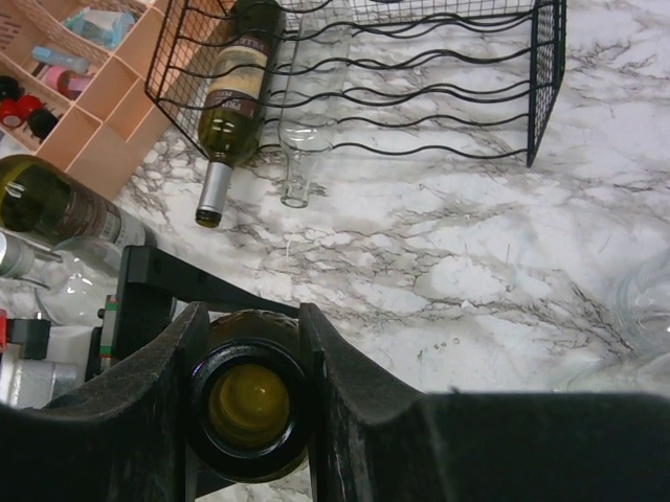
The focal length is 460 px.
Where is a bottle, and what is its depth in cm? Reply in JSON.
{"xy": [232, 120], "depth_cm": 50.1}
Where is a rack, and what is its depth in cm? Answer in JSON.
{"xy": [454, 77], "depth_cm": 51.4}
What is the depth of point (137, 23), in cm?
57.5
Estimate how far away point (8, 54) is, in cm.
70.6
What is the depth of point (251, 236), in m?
0.533
